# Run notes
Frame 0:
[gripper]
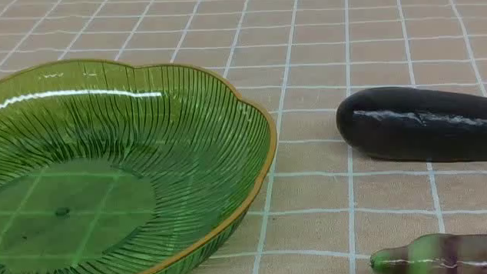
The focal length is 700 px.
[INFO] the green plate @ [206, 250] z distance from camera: 32.4 cm
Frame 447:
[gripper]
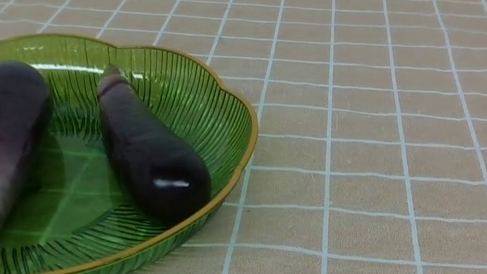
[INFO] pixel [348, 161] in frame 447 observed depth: 43.4 cm
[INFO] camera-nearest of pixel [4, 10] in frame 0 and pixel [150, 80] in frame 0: pixel [150, 80] in frame 0
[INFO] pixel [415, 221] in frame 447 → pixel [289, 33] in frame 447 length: 27.2 cm
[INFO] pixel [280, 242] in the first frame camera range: 36.8 cm
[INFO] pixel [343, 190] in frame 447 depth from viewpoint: 40.6 cm
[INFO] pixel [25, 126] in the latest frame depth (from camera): 38.9 cm
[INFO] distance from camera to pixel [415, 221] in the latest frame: 38.2 cm
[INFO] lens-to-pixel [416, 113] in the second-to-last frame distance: 41.6 cm
